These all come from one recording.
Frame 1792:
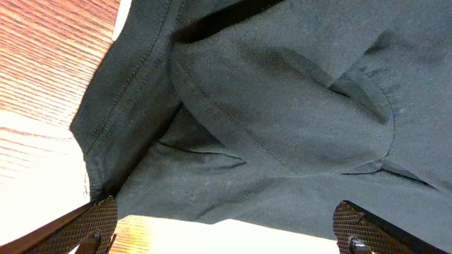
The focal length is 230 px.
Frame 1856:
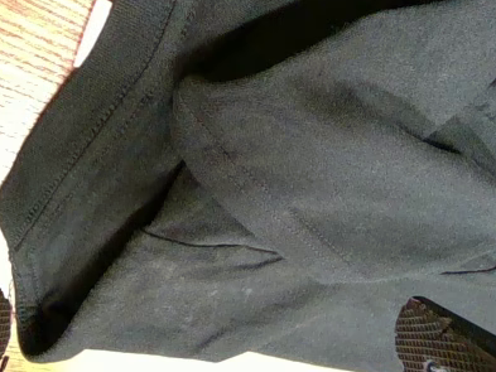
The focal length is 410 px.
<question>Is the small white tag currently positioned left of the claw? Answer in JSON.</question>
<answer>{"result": true}</answer>
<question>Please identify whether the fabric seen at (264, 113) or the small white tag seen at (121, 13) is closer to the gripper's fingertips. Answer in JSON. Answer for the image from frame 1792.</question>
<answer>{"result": "fabric"}</answer>
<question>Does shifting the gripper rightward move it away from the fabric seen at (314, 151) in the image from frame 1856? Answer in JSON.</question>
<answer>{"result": false}</answer>
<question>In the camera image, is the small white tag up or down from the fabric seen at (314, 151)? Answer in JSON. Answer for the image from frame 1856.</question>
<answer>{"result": "up"}</answer>
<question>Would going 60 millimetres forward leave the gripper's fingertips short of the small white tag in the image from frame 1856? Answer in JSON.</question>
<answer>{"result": true}</answer>
